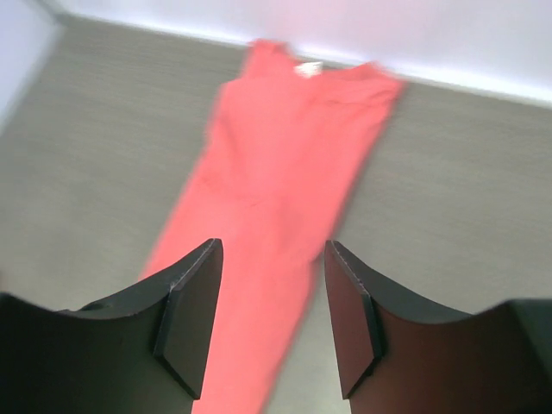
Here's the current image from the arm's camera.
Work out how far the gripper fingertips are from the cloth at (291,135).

It's 32.8 cm.

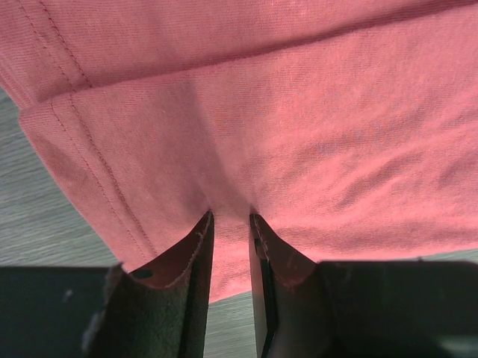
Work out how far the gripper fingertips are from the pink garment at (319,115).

It's 6.5 cm.

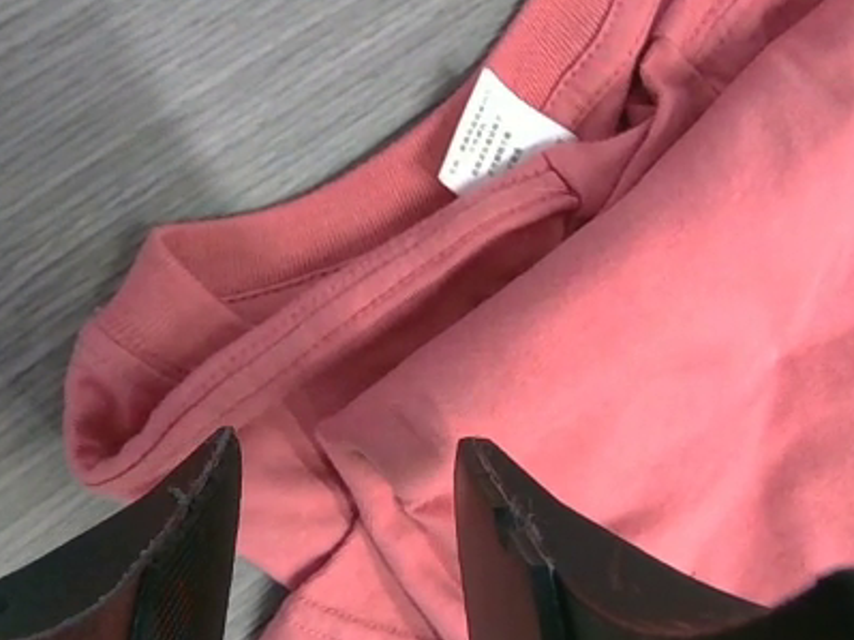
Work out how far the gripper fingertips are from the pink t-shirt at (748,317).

It's 10.8 cm.

